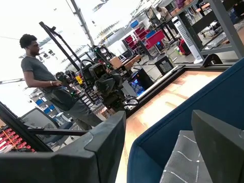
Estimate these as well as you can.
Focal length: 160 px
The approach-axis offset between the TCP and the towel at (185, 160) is 2 inches.
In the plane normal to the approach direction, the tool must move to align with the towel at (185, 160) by 2 inches right and 4 inches down.
